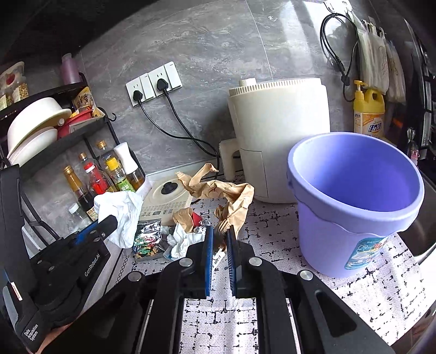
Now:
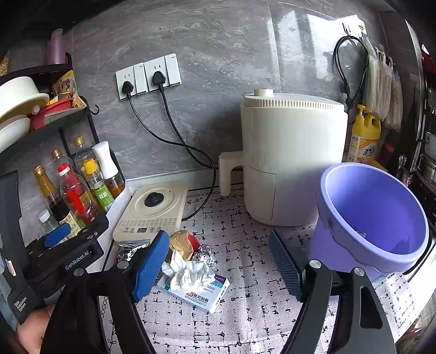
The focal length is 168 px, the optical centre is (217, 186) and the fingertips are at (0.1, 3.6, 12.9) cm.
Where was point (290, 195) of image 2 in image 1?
[280, 171]
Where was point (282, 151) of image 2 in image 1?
[264, 130]
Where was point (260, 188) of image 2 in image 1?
[252, 167]
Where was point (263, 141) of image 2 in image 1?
[245, 123]
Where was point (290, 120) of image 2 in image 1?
[266, 100]
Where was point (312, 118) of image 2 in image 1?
[287, 95]
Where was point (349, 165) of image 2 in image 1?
[329, 135]
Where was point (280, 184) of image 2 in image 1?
[268, 161]
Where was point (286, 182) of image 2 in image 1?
[274, 158]
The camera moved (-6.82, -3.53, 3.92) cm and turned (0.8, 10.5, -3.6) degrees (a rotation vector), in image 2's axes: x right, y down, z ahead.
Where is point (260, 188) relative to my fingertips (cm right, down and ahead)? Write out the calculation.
Same point in image 1: (252, 167)
Lens distortion: small
Without the rotation = (252, 167) rotated by (-0.8, -10.5, 3.6) degrees = (222, 171)
Disparity in x = 222 - 260 = -38 px
Pixels from centre = 222 - 217 = 5 px
Depth = (focal length * move right - pixels from centre * move ahead) / disparity = (168 * (-6.82) - 5 * 3.92) / (-38) = (-1145.76 - 19.6) / (-38) = -1165.36 / (-38) = 30.7 cm
Right of the camera = (x - centre x) * depth / focal length = (260 - 217) * 30.7 / 168 = 7.9 cm
Down from the camera = (y - centre y) * depth / focal length = (188 - 186) * 30.7 / 168 = 0.4 cm
Offset = (right, down, depth) - fingertips = (7.9, 0.4, 30.7) - (0.1, 3.6, 12.9) = (7.8, -3.2, 17.8) cm
Between the fingers? no
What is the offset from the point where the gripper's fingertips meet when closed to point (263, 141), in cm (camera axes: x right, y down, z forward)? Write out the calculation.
Same point in image 1: (245, 123)
Lens distortion: small
Without the rotation = (245, 123) rotated by (-0.8, -10.5, 3.6) degrees = (218, 127)
Disparity in x = 218 - 263 = -45 px
Pixels from centre = 218 - 217 = 1 px
Depth = (focal length * move right - pixels from centre * move ahead) / disparity = (168 * (-6.82) - 1 * 3.92) / (-45) = (-1145.76 - 3.92) / (-45) = -1149.68 / (-45) = 25.5 cm
Right of the camera ≈ 7.3 cm
Down from the camera ≈ -7.3 cm
Offset = (right, down, depth) - fingertips = (7.3, -7.3, 25.5) - (0.1, 3.6, 12.9) = (7.2, -10.9, 12.6) cm
Between the fingers? no
